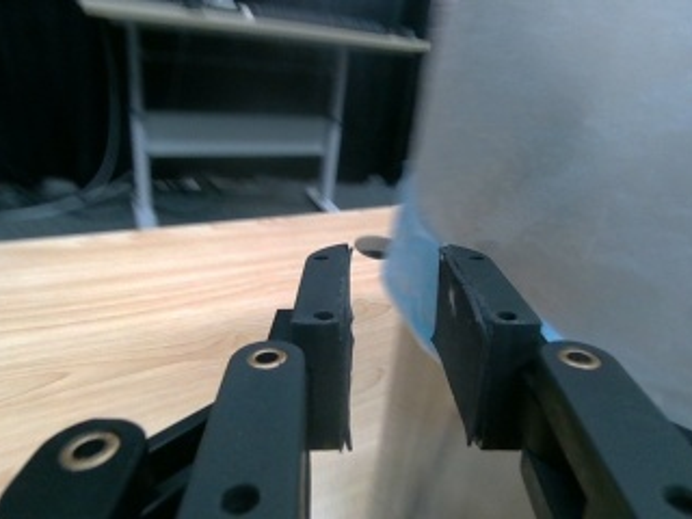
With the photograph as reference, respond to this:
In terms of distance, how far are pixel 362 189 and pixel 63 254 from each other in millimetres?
1918

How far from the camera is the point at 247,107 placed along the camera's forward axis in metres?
1.824

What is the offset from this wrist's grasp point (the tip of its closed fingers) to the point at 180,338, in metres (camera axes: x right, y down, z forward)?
(-0.123, 0.047, 0.204)

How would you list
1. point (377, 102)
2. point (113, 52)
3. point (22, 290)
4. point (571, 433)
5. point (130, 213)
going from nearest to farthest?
point (571, 433) → point (22, 290) → point (113, 52) → point (130, 213) → point (377, 102)

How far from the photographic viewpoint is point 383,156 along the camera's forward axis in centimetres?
229.6

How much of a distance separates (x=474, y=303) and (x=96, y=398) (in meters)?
0.256

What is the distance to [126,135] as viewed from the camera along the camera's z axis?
1.710 meters

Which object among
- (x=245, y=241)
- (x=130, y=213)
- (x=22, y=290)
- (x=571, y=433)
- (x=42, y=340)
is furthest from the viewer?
(x=130, y=213)

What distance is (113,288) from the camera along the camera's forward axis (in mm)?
352

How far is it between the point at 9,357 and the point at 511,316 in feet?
1.022

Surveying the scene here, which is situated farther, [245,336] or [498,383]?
[245,336]

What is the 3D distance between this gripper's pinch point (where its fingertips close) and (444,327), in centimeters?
1.9

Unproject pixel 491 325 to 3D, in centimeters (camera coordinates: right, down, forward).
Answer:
(2.3, 1.0, 7.4)

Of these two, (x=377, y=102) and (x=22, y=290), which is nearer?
(x=22, y=290)

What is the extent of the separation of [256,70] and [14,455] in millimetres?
1747

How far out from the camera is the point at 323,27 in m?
1.411

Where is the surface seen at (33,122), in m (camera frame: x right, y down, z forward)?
(-1.098, -0.483, 1.638)

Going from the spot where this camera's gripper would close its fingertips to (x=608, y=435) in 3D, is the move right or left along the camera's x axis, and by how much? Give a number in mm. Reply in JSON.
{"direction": "right", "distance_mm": 19}

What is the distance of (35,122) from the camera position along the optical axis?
64.57 inches

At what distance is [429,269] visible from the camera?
0.392 feet

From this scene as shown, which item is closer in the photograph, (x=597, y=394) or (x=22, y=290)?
(x=597, y=394)

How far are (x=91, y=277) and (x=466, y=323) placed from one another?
351 mm

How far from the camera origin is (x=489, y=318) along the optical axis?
7.5 cm

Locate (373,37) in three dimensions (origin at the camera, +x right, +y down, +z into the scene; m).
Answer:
(0.084, -0.684, 1.442)

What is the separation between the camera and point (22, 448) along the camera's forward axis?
233 millimetres

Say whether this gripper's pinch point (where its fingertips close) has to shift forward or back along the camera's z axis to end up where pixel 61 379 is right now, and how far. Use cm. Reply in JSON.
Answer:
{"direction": "forward", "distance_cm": 16.0}

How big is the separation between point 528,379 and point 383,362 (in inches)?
10.15
